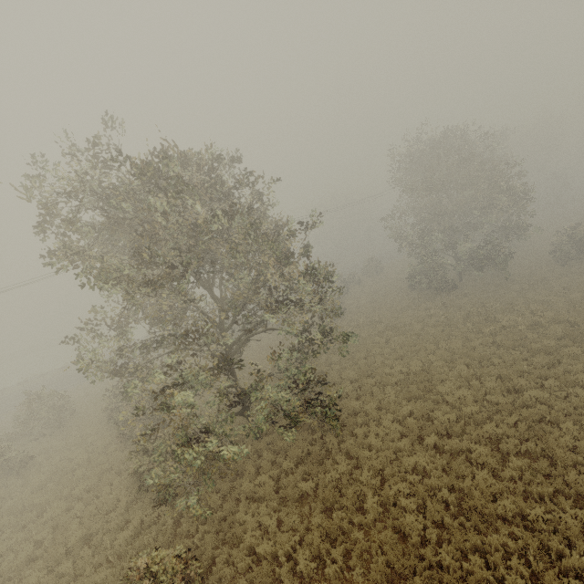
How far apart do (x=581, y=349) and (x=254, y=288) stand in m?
16.4

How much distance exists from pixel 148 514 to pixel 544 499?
14.2 m

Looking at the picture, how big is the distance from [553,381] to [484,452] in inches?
215

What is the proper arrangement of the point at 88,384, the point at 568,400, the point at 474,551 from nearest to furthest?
the point at 474,551
the point at 568,400
the point at 88,384

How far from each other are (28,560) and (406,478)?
15144 millimetres

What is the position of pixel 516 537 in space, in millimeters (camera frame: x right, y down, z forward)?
(6263, 6876, 8164)

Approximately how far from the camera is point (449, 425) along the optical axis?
485 inches

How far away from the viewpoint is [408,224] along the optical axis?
3014cm

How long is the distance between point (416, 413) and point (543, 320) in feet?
37.2

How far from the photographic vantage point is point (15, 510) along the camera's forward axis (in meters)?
14.2

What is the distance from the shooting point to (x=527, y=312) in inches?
763

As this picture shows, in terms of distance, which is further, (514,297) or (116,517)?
(514,297)

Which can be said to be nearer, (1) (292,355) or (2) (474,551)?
(2) (474,551)

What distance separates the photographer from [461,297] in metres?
25.7

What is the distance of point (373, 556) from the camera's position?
8.61 metres

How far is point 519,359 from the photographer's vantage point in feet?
49.6

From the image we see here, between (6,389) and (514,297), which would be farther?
(6,389)

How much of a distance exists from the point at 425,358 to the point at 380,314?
9.76 metres

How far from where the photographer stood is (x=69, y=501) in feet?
45.5

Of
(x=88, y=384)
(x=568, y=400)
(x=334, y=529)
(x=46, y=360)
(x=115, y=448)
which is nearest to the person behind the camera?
(x=334, y=529)

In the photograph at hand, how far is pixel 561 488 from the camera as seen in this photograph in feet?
29.3
